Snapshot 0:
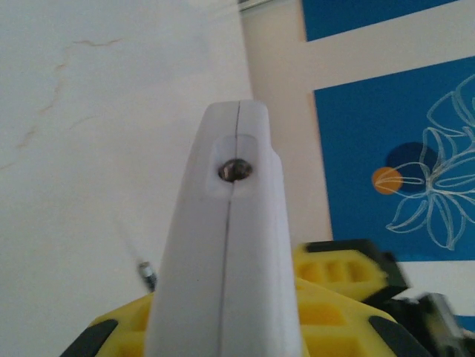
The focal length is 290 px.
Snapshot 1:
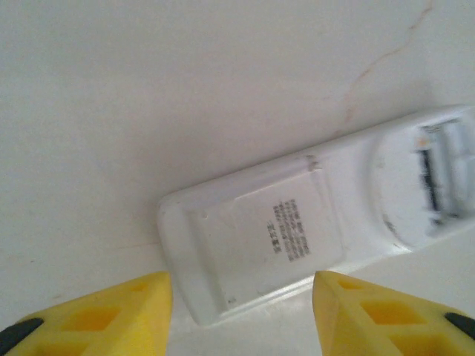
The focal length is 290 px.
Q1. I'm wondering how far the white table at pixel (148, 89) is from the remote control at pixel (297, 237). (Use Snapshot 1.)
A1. approx. 8.1 centimetres

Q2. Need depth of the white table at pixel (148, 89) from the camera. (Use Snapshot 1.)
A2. approx. 11.1 centimetres

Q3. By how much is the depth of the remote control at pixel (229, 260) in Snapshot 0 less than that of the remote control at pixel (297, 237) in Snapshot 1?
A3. 6.3 centimetres

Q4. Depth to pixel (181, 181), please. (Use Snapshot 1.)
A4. approx. 11.8 centimetres

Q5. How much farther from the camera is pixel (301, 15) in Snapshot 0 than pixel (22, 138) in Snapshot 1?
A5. 56.6 centimetres

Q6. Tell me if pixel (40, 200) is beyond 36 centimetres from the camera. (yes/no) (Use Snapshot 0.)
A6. no

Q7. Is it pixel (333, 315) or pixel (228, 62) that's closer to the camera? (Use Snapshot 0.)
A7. pixel (333, 315)

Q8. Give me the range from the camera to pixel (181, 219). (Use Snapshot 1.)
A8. approx. 10.3 centimetres

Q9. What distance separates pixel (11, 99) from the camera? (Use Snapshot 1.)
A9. approx. 10.2 centimetres

